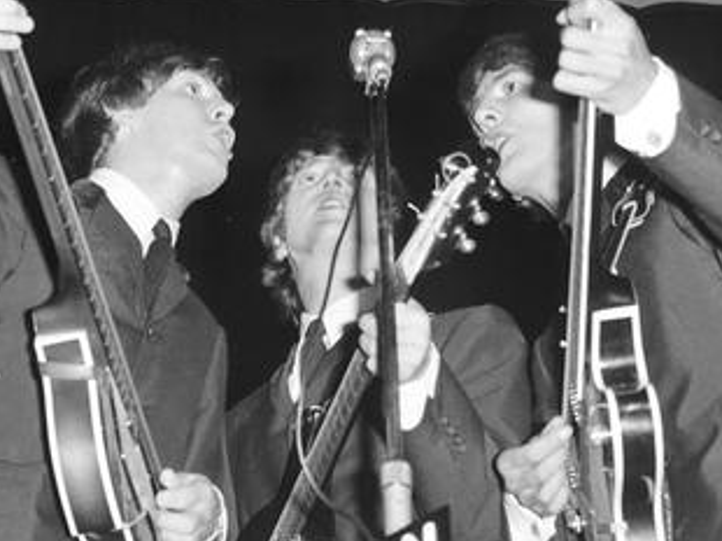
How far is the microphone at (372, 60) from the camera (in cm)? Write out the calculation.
Edges: (372, 29), (372, 92)
Physical size parallel to the image plane ≈ 8.0 cm
Size in pixels = 92 - 29 = 63 px
Focal length ≈ 1690 px
Distance from the camera = focal length · physical size / size in pixels = 1690 · 8.0 / 63 = 214.6 cm
